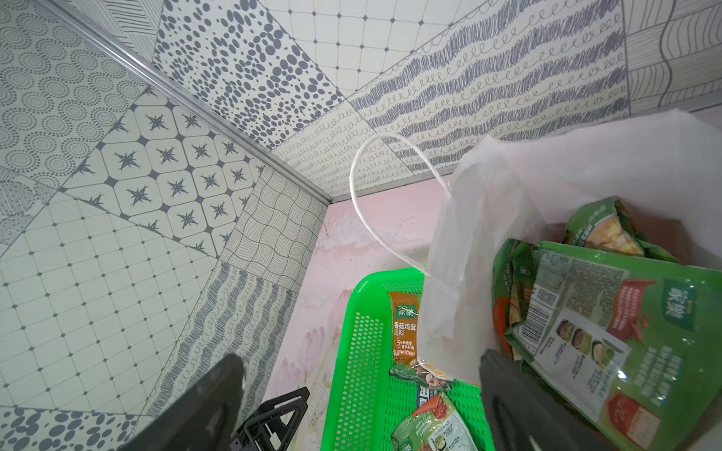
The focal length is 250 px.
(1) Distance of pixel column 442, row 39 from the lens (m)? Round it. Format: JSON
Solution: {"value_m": 0.39}
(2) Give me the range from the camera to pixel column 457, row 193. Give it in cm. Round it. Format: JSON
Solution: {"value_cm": 24}
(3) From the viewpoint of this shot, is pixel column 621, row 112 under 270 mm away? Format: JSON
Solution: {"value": false}
